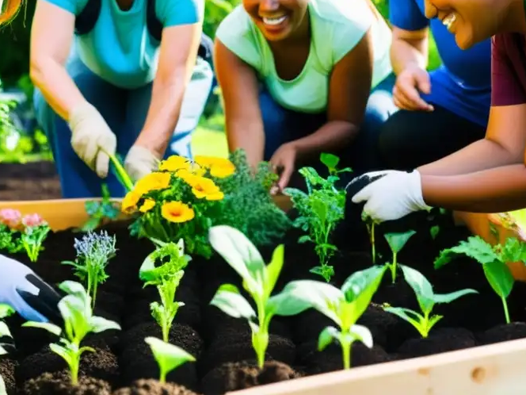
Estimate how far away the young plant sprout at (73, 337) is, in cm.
150.8
